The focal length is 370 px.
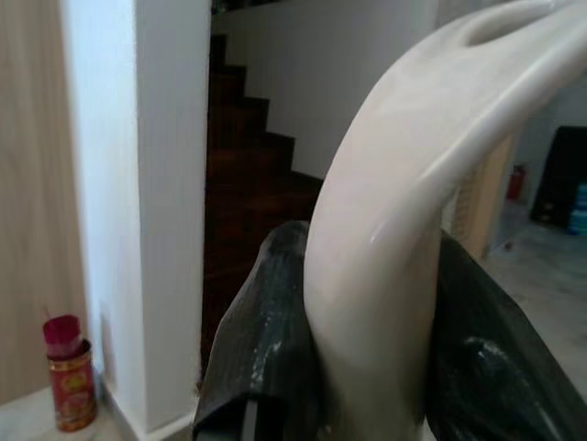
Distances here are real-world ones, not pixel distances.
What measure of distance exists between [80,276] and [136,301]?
0.43 m

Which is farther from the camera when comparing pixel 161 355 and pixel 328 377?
pixel 161 355

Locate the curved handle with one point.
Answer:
(395, 229)

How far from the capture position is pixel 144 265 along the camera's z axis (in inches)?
31.03

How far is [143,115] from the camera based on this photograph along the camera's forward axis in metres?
0.71

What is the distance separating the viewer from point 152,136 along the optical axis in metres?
0.73

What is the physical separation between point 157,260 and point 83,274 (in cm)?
41.5

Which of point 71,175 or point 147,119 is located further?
point 71,175

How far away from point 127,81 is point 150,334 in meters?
0.54

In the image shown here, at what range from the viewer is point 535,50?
0.07 meters

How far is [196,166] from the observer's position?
0.81 m

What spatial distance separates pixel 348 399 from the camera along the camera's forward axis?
0.198 feet

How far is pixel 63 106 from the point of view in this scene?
0.94 meters

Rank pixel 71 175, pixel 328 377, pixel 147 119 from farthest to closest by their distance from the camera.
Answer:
pixel 71 175, pixel 147 119, pixel 328 377

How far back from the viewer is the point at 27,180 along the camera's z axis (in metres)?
0.94

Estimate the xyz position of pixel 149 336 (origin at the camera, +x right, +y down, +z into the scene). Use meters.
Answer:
(-0.326, 0.275, 0.843)

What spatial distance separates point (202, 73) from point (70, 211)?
1.888ft

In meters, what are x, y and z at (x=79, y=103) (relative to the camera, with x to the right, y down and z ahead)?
(-0.507, -0.266, 0.878)
